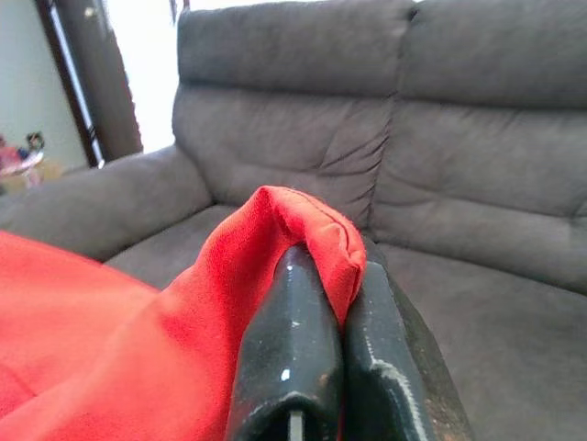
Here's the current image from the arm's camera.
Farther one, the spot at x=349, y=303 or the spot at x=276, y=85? The spot at x=276, y=85.
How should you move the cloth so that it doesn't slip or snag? Keep a firm grip and lift slowly.
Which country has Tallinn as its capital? Estonia
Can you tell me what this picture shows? My dark gripper is holding a piece of red fabric in front of a grey sofa, with a bright doorway or window behind it.
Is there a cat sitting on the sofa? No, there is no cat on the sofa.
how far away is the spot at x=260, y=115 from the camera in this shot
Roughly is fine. Approx. 96 centimeters.
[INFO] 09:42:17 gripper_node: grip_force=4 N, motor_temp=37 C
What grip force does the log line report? The log reports a grip force of 4 N.
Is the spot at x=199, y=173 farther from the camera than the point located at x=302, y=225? Yep.
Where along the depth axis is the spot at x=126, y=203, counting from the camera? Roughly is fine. Approx. 89 centimeters.
